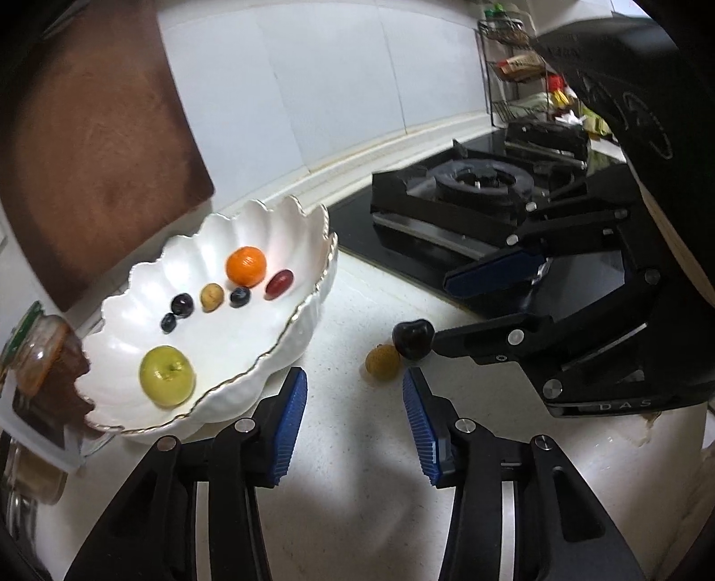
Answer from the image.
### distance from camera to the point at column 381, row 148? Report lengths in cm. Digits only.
45.6

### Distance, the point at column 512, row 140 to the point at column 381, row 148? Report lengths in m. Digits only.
0.316

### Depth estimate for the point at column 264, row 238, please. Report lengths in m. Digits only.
0.301

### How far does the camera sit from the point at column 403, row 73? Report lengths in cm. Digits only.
41.1

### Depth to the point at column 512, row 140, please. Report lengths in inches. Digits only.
18.3

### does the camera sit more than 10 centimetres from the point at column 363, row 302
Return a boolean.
True

